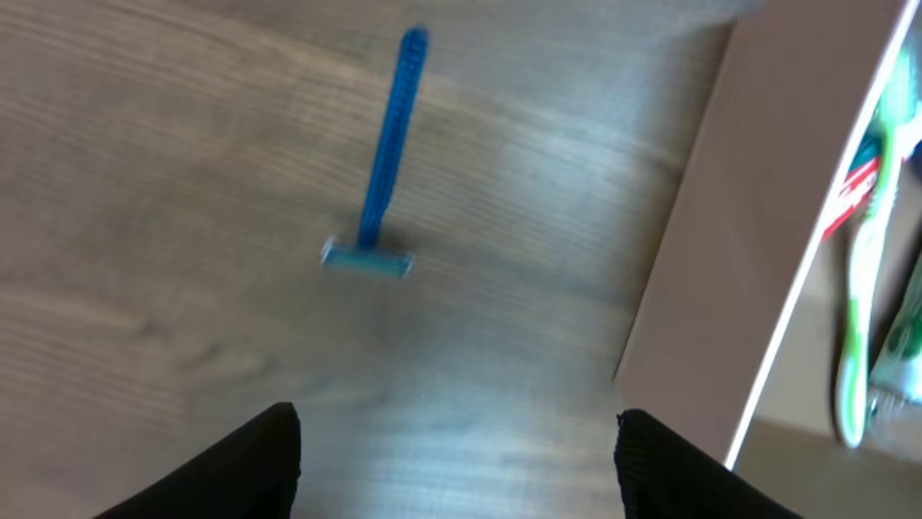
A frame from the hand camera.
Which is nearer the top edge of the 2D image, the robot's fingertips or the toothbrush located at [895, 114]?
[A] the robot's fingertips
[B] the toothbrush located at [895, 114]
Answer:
B
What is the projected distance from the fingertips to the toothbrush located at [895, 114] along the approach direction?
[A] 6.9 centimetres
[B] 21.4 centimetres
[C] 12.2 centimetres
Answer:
C
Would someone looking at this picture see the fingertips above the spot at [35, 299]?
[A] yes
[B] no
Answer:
B
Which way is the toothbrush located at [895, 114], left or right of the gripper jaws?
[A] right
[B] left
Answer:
A
